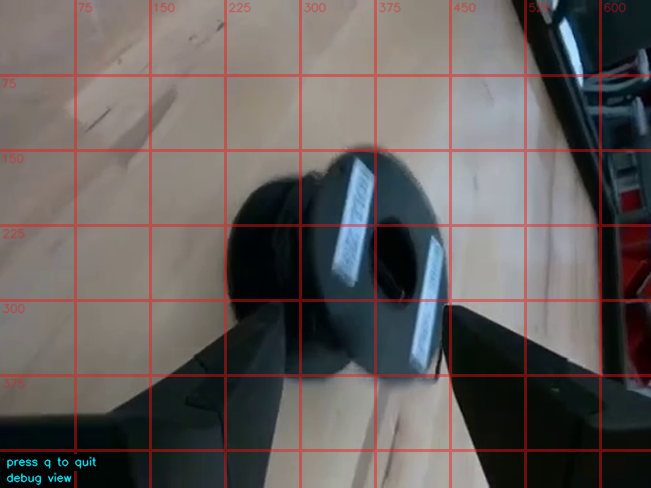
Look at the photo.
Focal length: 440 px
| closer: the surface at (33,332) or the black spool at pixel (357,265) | the surface at (33,332) |
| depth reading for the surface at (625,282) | 2.688 metres |
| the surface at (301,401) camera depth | 0.134 metres |
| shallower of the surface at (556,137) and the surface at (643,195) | the surface at (556,137) |
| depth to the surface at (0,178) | 0.085 metres |
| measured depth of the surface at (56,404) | 0.085 metres |
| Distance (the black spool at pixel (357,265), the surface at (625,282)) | 3.178 metres |
